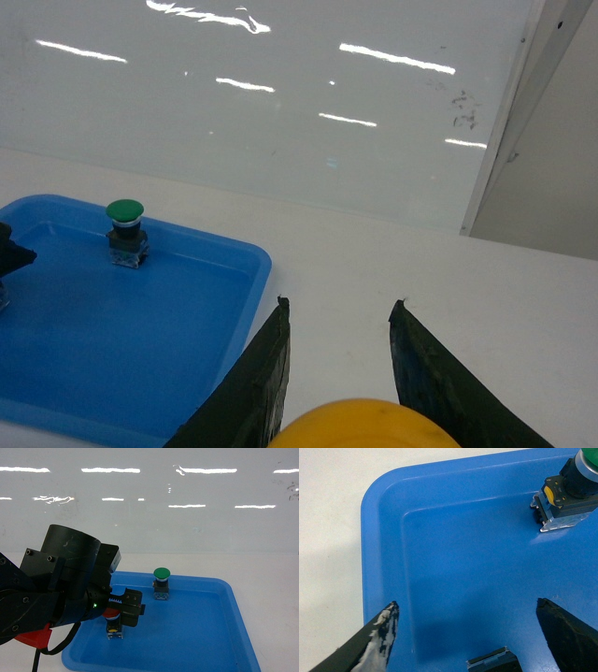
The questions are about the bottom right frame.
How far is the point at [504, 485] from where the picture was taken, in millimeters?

169 millimeters

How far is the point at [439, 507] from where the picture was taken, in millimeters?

174 millimeters

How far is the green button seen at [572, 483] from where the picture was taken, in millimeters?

123 millimeters

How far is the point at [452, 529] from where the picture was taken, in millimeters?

167 millimeters

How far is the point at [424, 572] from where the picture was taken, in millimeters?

153 millimeters

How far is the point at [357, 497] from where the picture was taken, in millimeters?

178 millimeters

